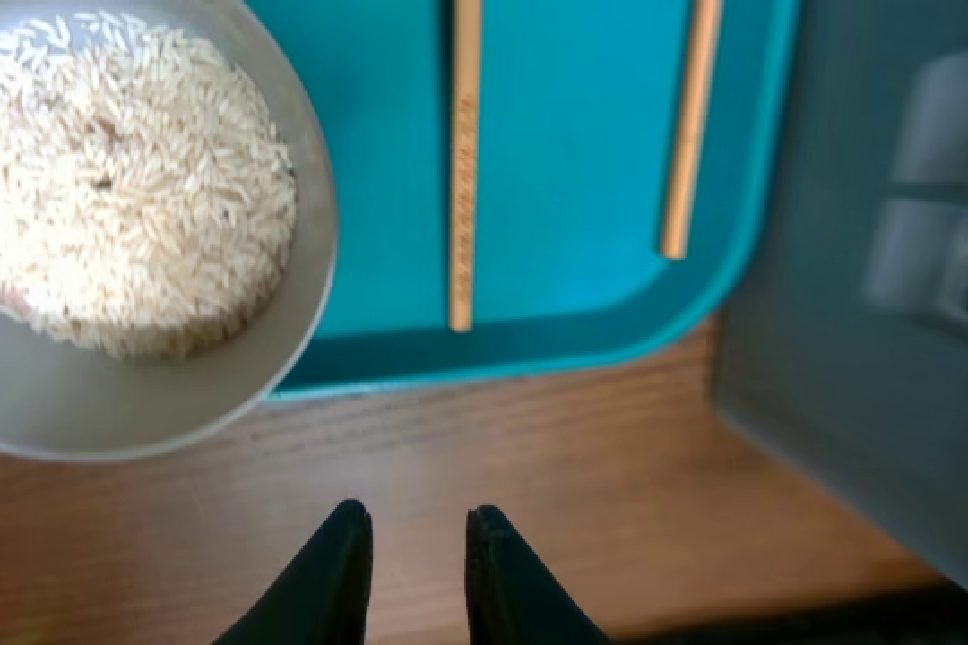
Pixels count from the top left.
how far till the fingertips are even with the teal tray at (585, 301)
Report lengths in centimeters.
11.4 centimetres.
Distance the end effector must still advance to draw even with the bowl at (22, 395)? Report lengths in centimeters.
5.4 centimetres.
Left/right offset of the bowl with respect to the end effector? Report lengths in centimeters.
Left 10.1 centimetres.
